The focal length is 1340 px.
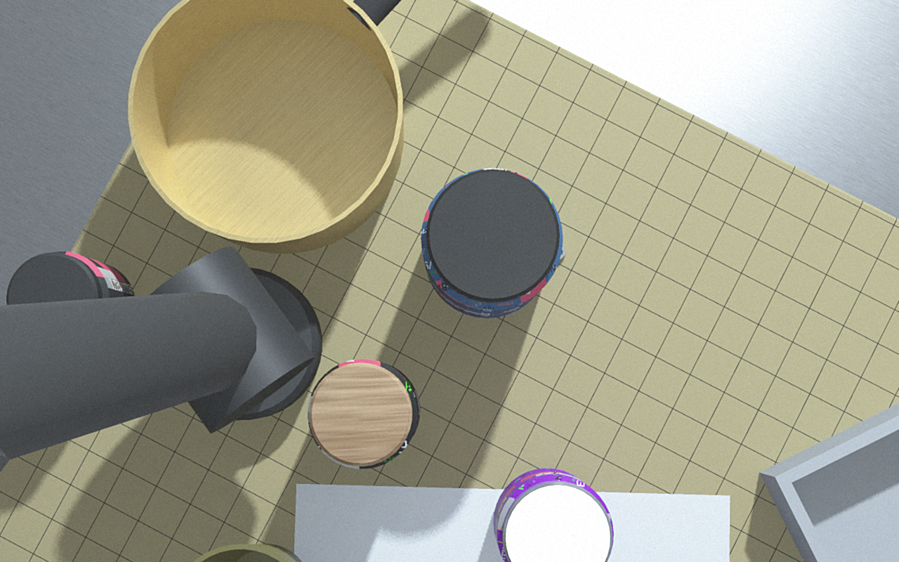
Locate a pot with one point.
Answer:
[270, 118]

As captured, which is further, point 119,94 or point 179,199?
point 119,94

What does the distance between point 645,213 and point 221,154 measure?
11.54 inches

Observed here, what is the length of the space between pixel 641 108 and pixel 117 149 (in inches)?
40.71

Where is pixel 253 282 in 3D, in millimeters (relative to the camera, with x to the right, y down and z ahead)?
(-117, 1, 798)

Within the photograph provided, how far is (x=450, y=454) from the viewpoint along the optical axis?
35.72 inches

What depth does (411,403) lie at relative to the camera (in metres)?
0.809

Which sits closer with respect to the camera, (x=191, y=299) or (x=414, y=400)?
(x=191, y=299)

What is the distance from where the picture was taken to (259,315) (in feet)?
2.569

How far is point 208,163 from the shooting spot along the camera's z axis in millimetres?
919

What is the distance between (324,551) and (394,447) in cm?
14.3

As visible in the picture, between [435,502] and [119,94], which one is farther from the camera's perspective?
[119,94]

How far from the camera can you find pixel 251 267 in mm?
917

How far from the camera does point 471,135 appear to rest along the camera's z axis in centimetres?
92.4

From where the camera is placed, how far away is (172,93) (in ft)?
3.000

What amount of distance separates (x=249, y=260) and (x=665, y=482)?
0.320m

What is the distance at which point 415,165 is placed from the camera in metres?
0.922

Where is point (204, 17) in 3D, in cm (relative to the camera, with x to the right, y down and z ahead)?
(-15.9, -17.1, 87.4)
